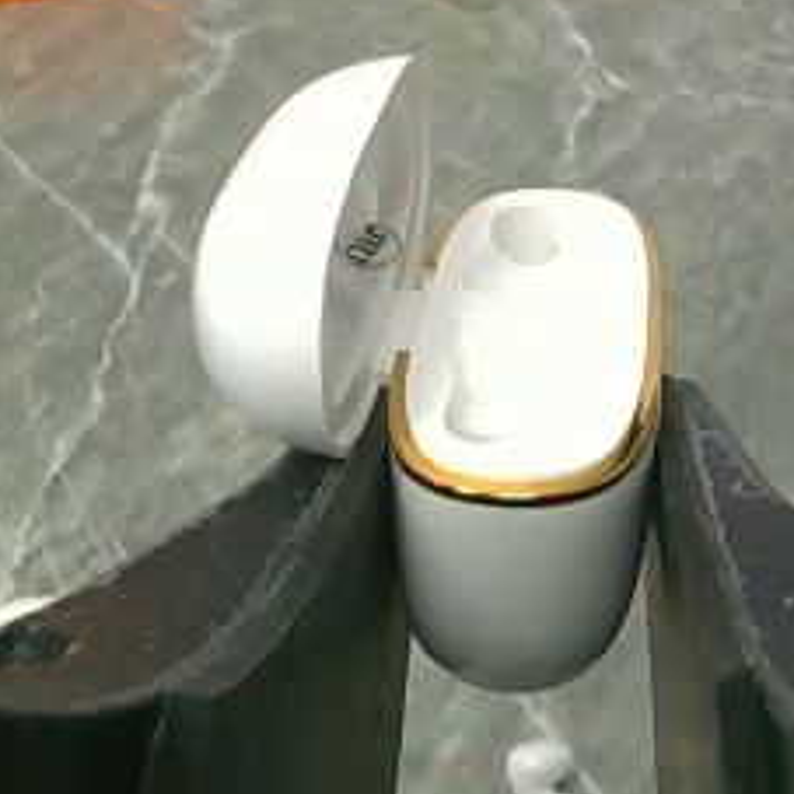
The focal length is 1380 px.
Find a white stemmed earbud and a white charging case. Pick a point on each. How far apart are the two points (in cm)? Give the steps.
White stemmed earbud: pixel (536, 760), depth: about 35.7 cm
White charging case: pixel (512, 348), depth: about 12.0 cm
Difference in the image plane: about 12.6 cm
Depth difference = 35.7 - 12.0 = 23.7 cm
Total distance = sqrt(difference in the image plane^2 + depth difference^2) = sqrt(12.6^2 + 23.7^2) = 26.8 cm
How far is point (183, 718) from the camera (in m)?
0.061
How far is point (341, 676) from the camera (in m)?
0.094
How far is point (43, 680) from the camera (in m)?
0.068
